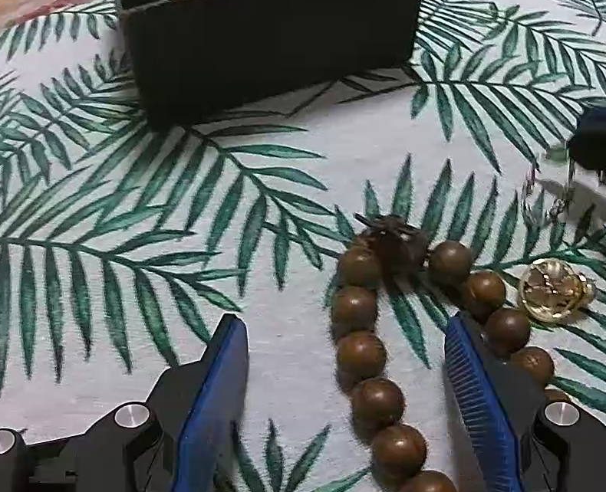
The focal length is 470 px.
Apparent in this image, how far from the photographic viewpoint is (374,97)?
196mm

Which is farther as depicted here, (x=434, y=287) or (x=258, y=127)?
(x=258, y=127)

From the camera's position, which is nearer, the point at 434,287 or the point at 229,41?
the point at 434,287

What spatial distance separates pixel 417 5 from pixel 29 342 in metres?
0.20

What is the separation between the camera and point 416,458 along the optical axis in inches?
4.08

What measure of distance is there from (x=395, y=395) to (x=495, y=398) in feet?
0.11

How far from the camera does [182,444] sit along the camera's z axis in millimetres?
77

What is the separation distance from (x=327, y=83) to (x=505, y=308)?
0.13 metres

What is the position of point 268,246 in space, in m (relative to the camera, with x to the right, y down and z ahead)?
(-0.011, 0.000, 0.152)

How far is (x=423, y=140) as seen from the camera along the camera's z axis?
18.0 cm

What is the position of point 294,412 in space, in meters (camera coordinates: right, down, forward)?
(-0.003, 0.045, 0.122)

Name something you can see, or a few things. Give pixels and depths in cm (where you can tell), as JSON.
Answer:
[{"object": "brown wooden bead bracelet", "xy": [387, 375]}, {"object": "black box", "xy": [265, 7], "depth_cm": 15.8}, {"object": "gold ornament", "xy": [554, 290], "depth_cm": 13.6}]

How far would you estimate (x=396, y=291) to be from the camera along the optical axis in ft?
0.47

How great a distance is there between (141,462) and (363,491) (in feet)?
0.20

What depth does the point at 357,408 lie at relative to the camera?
0.373 feet

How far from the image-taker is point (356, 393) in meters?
0.12

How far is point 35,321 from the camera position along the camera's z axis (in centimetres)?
13.6

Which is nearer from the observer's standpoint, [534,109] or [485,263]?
[485,263]
